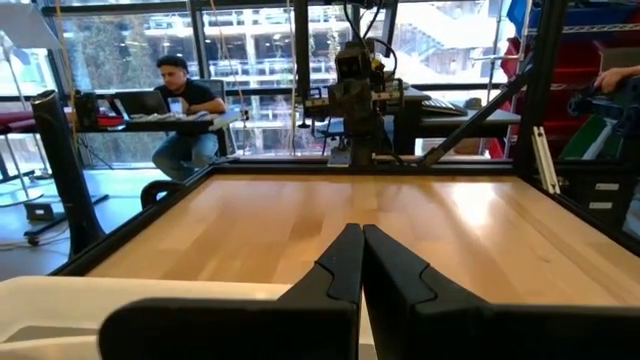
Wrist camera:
Input: Work out how far the surface at (138, 21) is from the camera's viewpoint. Answer in cm. Reply in plain English.
Output: Its depth is about 326.4cm.
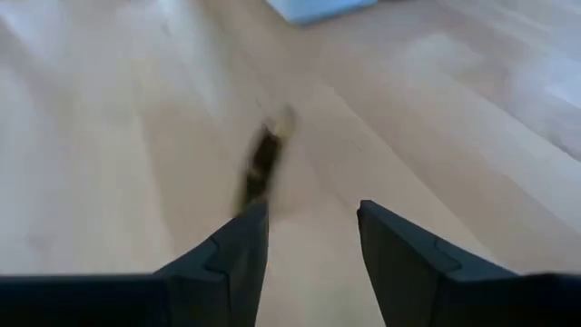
Input: Work out how far the surface at (203, 146) is from the camera's viewpoint. Answer in cm. Reply in plain English.
Output: Its depth is about 20.2cm.
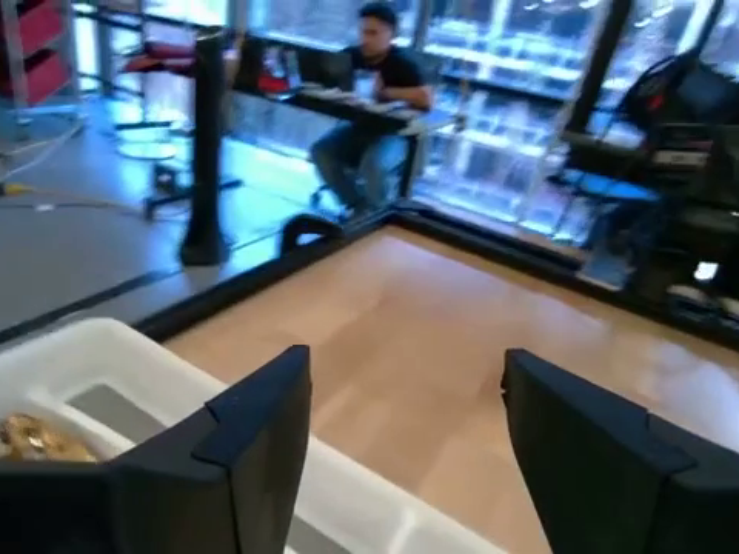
Input: Work out how far the surface at (117, 122) is from the camera's viewpoint. Answer in cm. Reply in plain English.
Output: Its depth is about 426.5cm.
